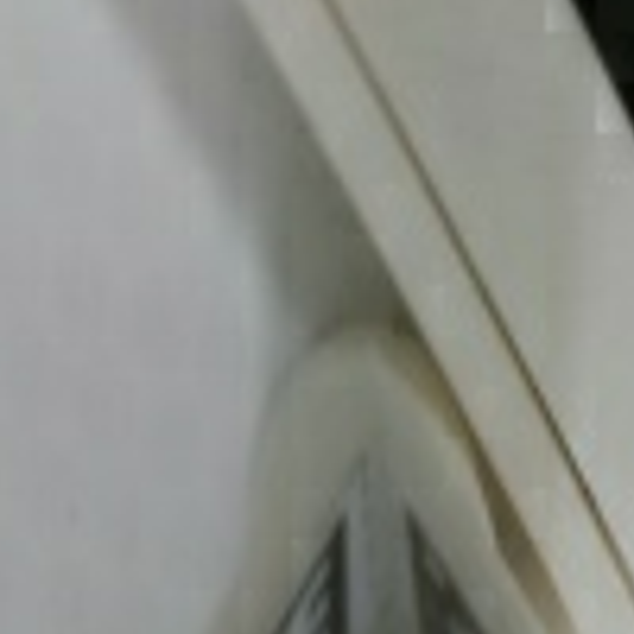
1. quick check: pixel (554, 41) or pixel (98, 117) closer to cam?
pixel (554, 41)
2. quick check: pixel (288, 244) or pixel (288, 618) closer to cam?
pixel (288, 618)
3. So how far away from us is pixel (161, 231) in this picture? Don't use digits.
fourteen centimetres
